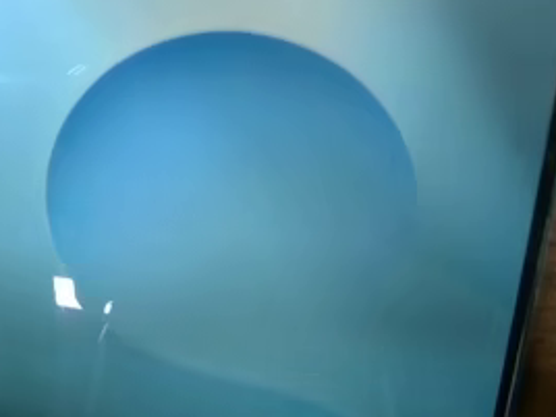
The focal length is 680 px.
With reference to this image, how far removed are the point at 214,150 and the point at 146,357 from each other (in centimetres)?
3.0

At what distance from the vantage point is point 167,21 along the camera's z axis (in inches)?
2.74

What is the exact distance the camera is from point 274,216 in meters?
0.079

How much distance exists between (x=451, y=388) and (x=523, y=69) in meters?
0.043

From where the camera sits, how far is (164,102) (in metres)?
0.073

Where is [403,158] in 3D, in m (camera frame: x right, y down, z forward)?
(0.014, -0.006, 0.077)

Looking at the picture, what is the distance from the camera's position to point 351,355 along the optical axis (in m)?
0.088

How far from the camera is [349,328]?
8.6cm

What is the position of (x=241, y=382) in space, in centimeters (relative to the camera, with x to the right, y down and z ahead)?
(-0.5, 2.3, 8.9)

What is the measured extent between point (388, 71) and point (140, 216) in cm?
3.3

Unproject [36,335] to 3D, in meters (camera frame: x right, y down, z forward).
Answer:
(-0.031, 0.016, 0.086)

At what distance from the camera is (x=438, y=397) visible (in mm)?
92

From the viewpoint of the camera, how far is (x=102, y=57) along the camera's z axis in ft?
0.233

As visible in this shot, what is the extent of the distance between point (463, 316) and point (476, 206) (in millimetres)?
15

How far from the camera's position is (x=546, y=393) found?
0.318ft

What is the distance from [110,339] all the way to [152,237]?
16 mm

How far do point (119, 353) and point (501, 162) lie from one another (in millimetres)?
53

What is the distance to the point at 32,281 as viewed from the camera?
0.083m
